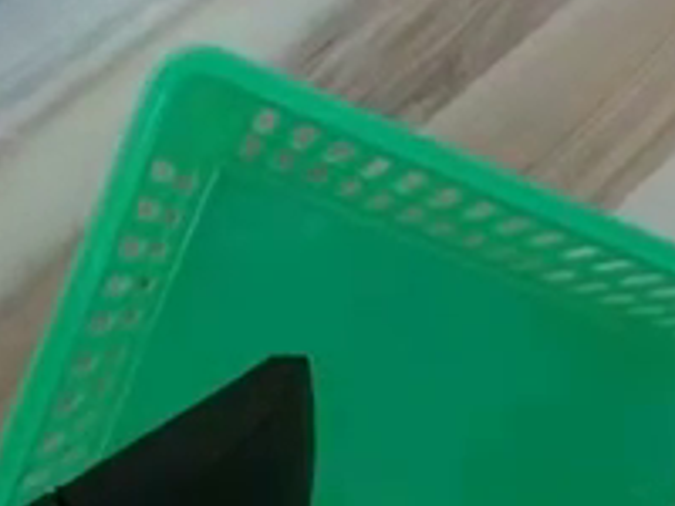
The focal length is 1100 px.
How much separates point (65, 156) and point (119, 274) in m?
0.056

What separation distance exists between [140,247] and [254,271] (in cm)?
4.5

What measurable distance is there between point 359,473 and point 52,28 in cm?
11.5

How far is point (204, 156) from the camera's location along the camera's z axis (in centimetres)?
21.4

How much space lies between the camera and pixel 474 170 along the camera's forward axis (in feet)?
0.618

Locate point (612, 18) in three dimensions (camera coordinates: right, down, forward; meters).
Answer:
(0.065, -0.055, 0.248)

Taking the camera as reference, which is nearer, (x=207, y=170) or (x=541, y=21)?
(x=207, y=170)

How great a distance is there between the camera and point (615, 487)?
0.253 meters

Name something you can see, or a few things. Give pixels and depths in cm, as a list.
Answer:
- green basket (430, 440): 24.6 cm

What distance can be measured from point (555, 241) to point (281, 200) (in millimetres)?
63

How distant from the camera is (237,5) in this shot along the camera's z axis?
23.7cm

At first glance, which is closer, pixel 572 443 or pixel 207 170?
pixel 207 170

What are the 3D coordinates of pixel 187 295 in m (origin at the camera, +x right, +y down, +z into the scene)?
(-0.031, 0.009, 0.236)

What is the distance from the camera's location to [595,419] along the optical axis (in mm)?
251

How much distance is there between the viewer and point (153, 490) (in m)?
0.077

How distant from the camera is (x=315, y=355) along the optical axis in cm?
24.2

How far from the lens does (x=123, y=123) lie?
0.234 metres
